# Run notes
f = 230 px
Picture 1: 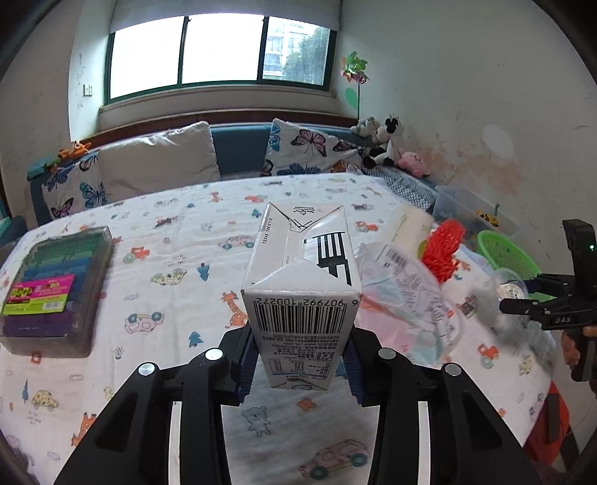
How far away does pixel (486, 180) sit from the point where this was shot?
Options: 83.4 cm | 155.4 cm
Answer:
83.4 cm
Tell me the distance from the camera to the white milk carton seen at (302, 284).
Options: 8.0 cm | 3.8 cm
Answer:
8.0 cm
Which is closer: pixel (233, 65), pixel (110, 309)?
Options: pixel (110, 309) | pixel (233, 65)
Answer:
pixel (110, 309)
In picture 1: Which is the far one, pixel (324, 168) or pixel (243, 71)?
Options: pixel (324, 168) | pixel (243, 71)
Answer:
pixel (243, 71)
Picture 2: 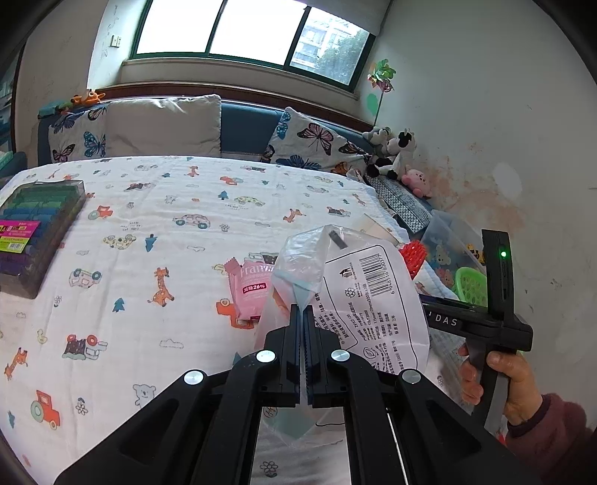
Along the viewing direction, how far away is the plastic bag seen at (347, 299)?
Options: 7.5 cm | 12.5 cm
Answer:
12.5 cm
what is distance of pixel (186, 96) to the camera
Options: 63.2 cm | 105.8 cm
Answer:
105.8 cm
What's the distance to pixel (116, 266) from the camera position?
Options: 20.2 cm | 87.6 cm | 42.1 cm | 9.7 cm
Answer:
20.2 cm
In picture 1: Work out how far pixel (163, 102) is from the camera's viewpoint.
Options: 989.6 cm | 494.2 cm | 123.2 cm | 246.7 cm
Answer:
123.2 cm
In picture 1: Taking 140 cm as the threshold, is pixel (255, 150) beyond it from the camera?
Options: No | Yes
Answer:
No
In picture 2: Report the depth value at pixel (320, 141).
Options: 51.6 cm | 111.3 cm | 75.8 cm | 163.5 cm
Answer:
111.3 cm
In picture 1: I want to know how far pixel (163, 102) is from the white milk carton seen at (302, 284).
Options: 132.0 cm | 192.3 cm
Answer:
192.3 cm
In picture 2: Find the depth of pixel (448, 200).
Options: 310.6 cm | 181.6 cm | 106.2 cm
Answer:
106.2 cm
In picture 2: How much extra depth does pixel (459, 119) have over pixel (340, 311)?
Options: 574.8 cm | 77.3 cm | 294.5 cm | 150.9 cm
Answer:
77.3 cm
